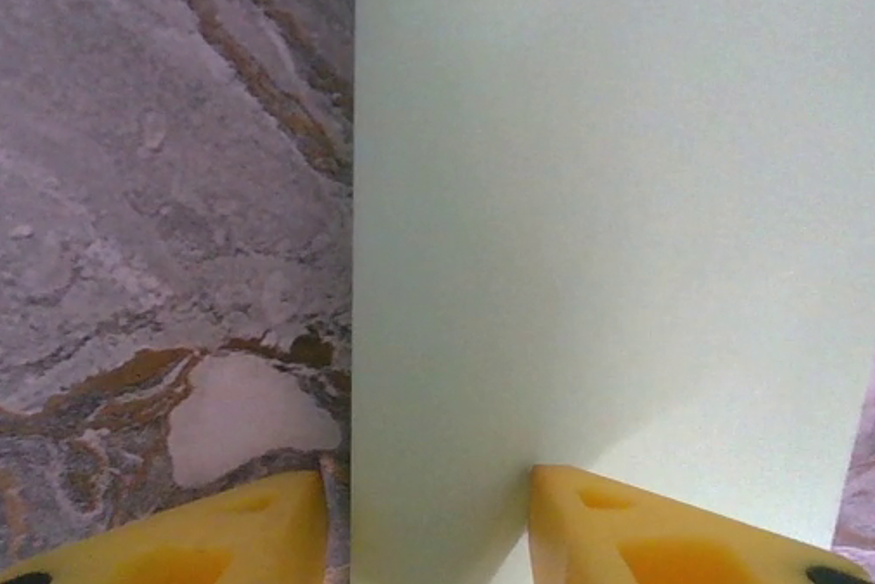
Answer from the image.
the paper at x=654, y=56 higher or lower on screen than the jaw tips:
Higher.
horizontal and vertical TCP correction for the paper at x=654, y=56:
Right 28 mm; up 57 mm.
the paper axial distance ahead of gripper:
18 mm.
